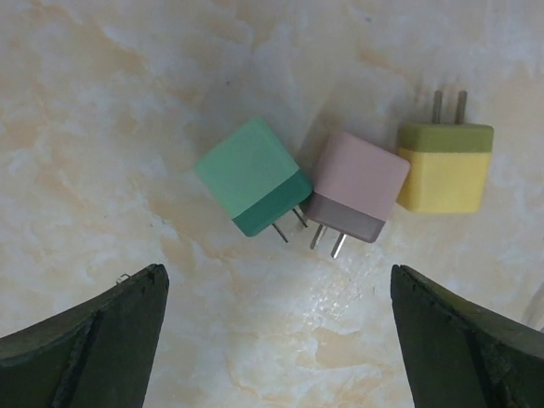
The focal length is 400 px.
Query: Is the pink charger at (360, 172) positioned less than 6 centimetres from the arm's fingertips? Answer yes or no.
Result: No
